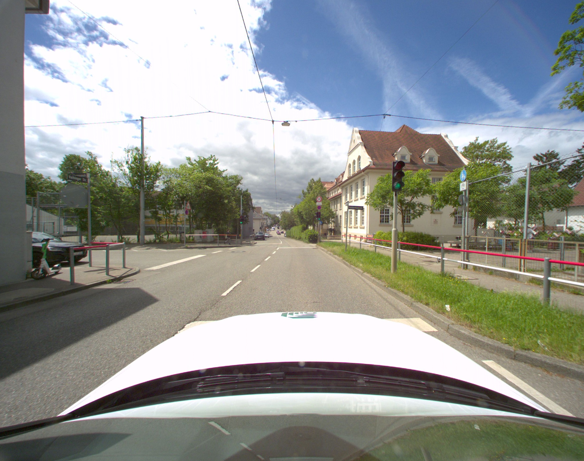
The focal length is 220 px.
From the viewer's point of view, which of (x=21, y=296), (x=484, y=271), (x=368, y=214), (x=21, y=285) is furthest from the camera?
(x=368, y=214)

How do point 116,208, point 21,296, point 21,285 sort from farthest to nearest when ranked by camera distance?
point 116,208 → point 21,285 → point 21,296

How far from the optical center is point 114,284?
249 inches

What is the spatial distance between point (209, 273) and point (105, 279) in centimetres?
301

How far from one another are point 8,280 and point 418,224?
3235 cm

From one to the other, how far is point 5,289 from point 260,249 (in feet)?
41.8

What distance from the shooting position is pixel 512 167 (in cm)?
3031

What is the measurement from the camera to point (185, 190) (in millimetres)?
22241

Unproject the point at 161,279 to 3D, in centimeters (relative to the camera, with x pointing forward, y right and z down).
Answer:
(708, -435, 161)

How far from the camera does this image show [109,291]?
5.77m

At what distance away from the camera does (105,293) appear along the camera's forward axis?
559cm

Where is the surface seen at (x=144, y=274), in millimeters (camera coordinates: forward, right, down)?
(7805, -5396, 1599)

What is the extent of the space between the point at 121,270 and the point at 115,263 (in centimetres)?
354

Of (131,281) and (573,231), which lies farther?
(131,281)

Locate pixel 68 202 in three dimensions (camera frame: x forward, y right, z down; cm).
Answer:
(812, -845, -99)

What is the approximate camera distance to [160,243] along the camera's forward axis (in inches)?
779

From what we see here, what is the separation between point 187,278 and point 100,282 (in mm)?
2294

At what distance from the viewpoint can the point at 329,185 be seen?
2566 inches

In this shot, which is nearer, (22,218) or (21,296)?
(21,296)

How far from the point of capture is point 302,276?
7.16 m

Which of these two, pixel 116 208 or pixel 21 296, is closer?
pixel 21 296

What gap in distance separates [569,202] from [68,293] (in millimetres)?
29944

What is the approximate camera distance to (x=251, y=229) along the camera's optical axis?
71421 mm
